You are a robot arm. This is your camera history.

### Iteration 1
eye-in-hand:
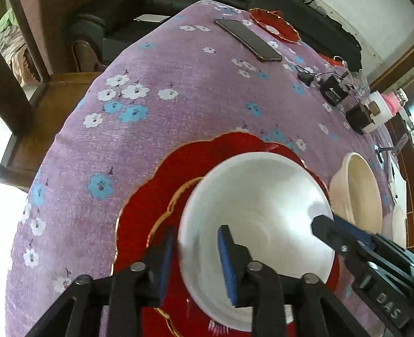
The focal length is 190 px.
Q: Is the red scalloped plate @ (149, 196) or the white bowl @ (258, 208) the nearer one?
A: The red scalloped plate

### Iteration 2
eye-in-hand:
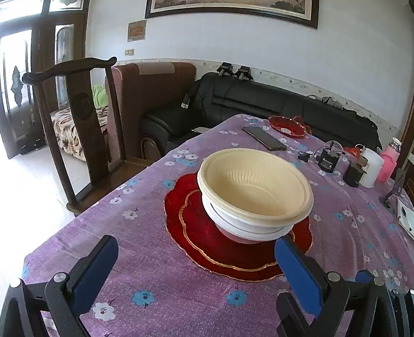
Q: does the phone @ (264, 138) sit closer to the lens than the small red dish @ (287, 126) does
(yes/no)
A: Yes
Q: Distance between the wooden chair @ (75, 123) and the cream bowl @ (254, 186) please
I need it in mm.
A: 644 millimeters
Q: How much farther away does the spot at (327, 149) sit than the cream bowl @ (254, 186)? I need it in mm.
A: 194 millimeters
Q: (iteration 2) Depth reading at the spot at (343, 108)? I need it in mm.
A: 1344 millimeters
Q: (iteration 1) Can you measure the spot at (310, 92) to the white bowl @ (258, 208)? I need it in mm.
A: 302 millimeters
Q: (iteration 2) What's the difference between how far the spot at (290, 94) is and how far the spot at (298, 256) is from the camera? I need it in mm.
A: 1363 millimeters
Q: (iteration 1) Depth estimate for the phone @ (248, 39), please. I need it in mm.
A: 309 millimeters
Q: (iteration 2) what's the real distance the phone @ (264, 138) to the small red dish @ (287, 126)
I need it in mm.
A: 222 millimeters
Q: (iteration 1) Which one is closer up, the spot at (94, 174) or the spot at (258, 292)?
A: The spot at (258, 292)
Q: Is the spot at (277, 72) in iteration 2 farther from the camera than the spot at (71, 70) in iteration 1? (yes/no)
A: Yes
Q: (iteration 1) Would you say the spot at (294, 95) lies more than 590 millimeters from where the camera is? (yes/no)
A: No
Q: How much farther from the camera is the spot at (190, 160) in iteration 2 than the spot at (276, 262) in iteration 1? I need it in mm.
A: 253 millimeters
